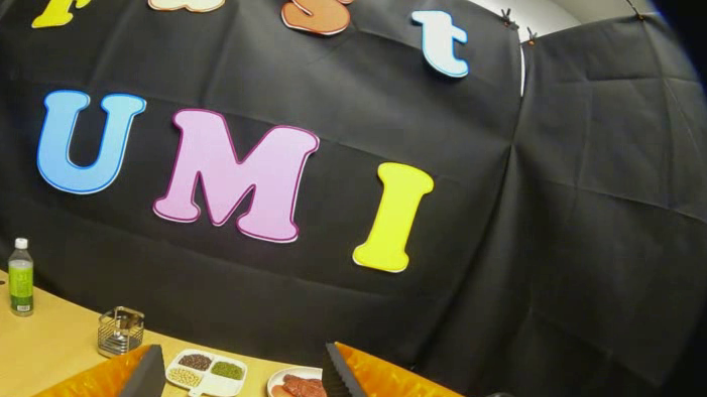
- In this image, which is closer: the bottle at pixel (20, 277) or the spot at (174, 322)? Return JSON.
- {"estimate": "bottle at pixel (20, 277)"}
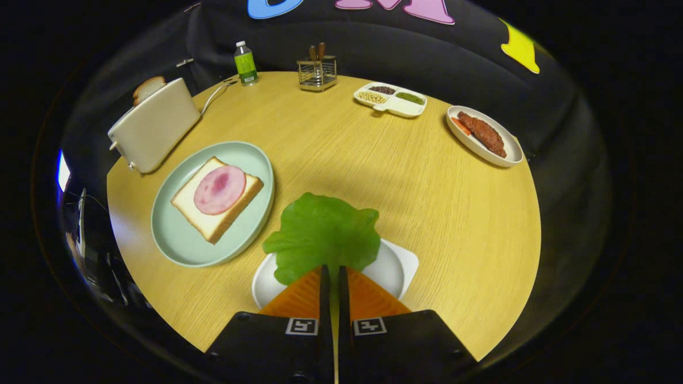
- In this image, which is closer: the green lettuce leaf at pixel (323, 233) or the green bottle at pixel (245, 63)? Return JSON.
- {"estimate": "green lettuce leaf"}
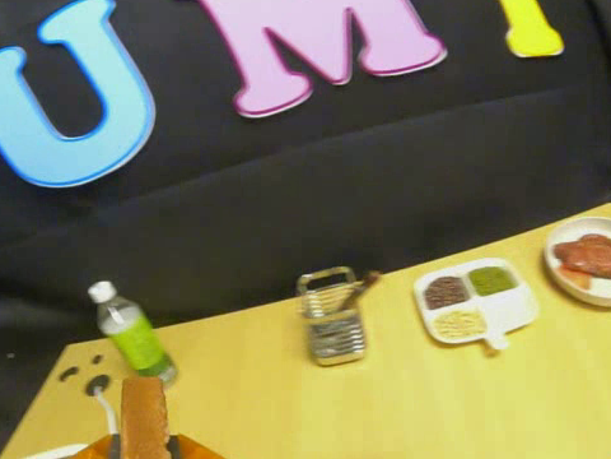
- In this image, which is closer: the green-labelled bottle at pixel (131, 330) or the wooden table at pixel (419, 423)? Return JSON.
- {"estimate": "wooden table"}
